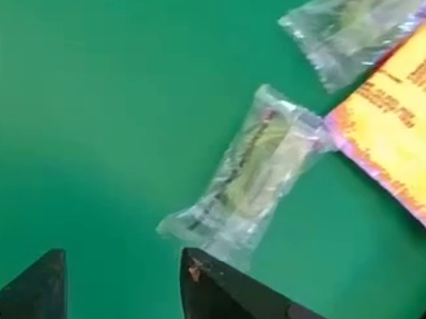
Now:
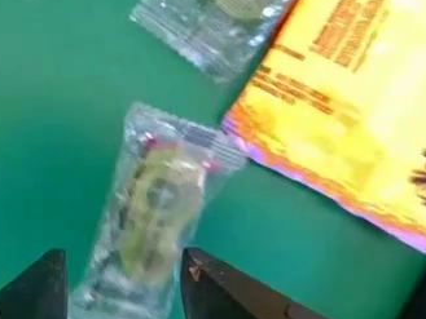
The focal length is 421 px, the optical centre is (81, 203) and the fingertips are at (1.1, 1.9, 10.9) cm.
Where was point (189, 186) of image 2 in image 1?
[296, 150]
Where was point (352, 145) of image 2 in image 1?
[424, 155]
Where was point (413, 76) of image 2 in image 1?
out of view
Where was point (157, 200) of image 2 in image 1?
[270, 154]
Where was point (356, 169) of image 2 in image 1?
[423, 176]
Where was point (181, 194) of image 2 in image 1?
[289, 155]
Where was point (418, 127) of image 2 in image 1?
out of view
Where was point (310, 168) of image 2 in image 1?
[385, 168]
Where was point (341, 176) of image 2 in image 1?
[409, 179]
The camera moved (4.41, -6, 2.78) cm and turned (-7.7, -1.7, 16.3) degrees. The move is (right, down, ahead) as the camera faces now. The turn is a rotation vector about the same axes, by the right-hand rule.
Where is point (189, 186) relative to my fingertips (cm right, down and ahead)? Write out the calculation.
In image 1: (296, 150)
Lens distortion: small
With the camera's turn undone = (296, 150) rotated by (7.7, 1.7, -16.3) degrees = (287, 27)
Parallax in y = 27 - 186 = -159 px
Pixels from centre = 27 - 203 = -176 px
Depth = (focal length * move down - pixels from centre * move ahead) / parallax = (421 * (-6) - (-176) * 2.78) / (-159) = (-2526 - (-489.28)) / (-159) = -2036.72 / (-159) = 12.8 cm
Right of the camera = (x - centre x) * depth / focal length = (189 - 81) * 12.8 / 421 = 3.3 cm
Down from the camera = (y - centre y) * depth / focal length = (186 - 203) * 12.8 / 421 = -0.5 cm
From the fingertips = (right, down, depth) - fingertips = (3.3, -0.5, 12.8) - (1.1, 1.9, 10.9) = (2.2, -2.4, 1.9) cm
Between the fingers? no
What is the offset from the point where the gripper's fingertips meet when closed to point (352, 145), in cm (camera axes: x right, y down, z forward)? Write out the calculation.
In image 1: (424, 155)
Lens distortion: small
With the camera's turn undone = (424, 155) rotated by (7.7, 1.7, -16.3) degrees = (422, -9)
Parallax in y = -9 - 145 = -154 px
Pixels from centre = -9 - 203 = -212 px
Depth = (focal length * move down - pixels from centre * move ahead) / parallax = (421 * (-6) - (-212) * 2.78) / (-154) = (-2526 - (-589.36)) / (-154) = -1936.64 / (-154) = 12.6 cm
Right of the camera = (x - centre x) * depth / focal length = (352 - 81) * 12.6 / 421 = 8.1 cm
Down from the camera = (y - centre y) * depth / focal length = (145 - 203) * 12.6 / 421 = -1.7 cm
From the fingertips = (right, down, depth) - fingertips = (8.1, -1.7, 12.6) - (1.1, 1.9, 10.9) = (7.0, -3.6, 1.7) cm
Between the fingers? no
